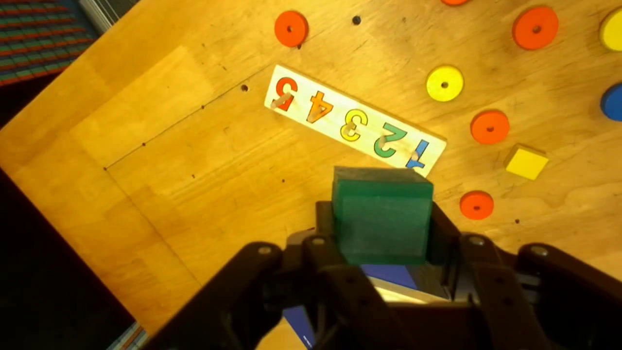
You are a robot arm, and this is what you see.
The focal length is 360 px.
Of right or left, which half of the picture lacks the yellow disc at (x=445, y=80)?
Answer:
Left
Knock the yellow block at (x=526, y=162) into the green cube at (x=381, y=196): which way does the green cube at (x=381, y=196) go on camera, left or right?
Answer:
Left
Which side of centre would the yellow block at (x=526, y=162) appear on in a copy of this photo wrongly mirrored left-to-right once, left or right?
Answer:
Left
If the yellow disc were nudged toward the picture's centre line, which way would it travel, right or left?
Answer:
Left
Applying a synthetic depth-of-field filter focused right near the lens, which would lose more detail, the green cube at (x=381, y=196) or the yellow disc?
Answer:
The yellow disc
